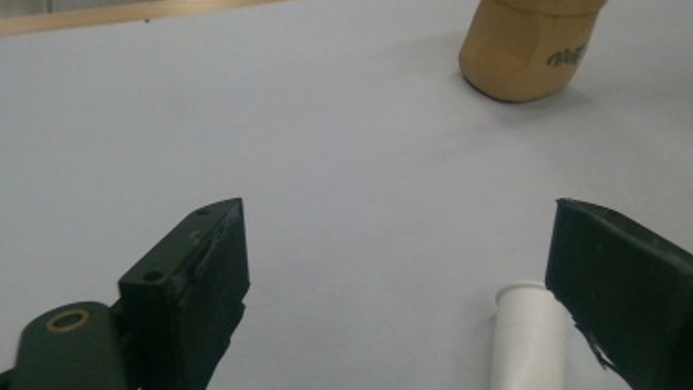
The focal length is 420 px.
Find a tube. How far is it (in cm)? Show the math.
Location: (526, 369)
Edges: (489, 364), (564, 368)
Size in pixels = √((564 − 489)² + (368 − 364)²) = 75 px
Physical size ≈ 2.3 cm
Distance = focal length × physical size / size in pixels = 420 × 2.3 / 75 = 12.9 cm
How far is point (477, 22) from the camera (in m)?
0.28
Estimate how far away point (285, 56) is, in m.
0.32
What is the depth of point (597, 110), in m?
0.29
